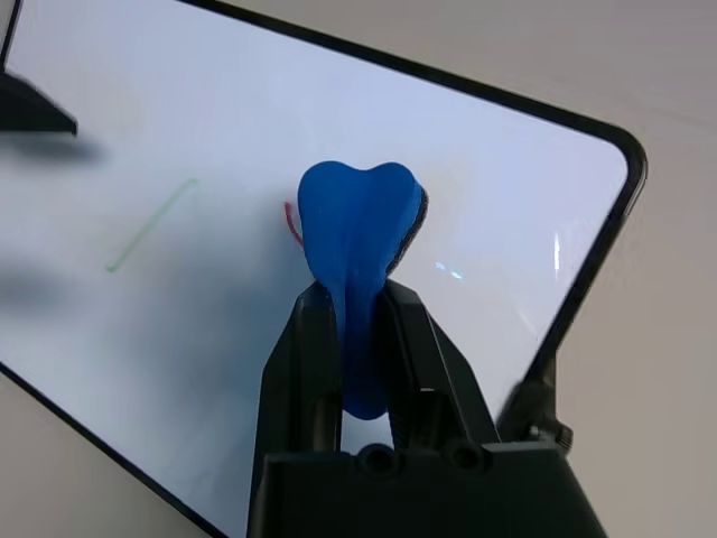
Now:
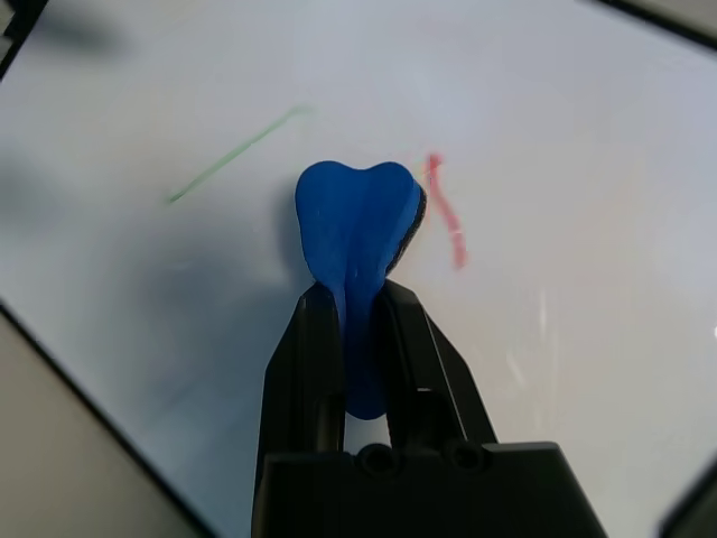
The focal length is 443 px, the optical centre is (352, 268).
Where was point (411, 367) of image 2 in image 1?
on the gripper
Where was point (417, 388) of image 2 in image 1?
on the gripper
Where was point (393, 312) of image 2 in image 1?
on the gripper
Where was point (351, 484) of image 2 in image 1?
on the gripper
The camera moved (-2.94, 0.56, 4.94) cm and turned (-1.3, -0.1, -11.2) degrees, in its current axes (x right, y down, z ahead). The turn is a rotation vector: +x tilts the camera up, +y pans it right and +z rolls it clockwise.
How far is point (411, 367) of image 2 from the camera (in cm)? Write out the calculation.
Match in image 1: it moves with the camera, so can't triangulate
Depth by eye ≈ 9.2 cm
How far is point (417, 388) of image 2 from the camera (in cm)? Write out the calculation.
Match in image 1: it moves with the camera, so can't triangulate
Depth by eye ≈ 8.7 cm
